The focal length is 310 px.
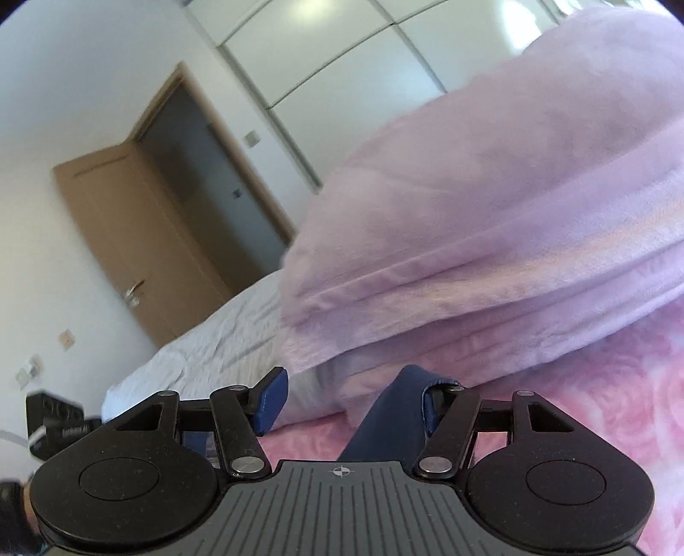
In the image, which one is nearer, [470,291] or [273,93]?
[470,291]

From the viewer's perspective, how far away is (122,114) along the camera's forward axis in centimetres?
179.3

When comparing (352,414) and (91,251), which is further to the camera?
(91,251)

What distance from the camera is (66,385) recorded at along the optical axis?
49.92 inches

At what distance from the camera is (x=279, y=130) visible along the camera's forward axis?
1.664 metres

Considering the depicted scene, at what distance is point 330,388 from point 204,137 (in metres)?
2.239

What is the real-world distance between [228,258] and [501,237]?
8.439ft

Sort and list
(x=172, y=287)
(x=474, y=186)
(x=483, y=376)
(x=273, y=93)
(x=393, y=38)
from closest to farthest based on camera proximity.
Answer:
(x=474, y=186) → (x=483, y=376) → (x=393, y=38) → (x=273, y=93) → (x=172, y=287)

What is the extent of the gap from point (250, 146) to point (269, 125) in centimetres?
18.1

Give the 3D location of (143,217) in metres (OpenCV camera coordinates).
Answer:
(-1.412, -0.618, 1.994)

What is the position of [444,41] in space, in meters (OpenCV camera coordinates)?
(0.501, -1.209, 1.061)

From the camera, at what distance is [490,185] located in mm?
211

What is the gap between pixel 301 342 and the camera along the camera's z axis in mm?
325

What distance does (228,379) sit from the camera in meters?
0.486

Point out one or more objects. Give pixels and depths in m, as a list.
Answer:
- open wooden door (141, 240): 1.937 m

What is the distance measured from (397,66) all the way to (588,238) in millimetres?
1524

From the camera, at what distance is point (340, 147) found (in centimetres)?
158.2

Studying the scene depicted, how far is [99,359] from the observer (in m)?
1.499
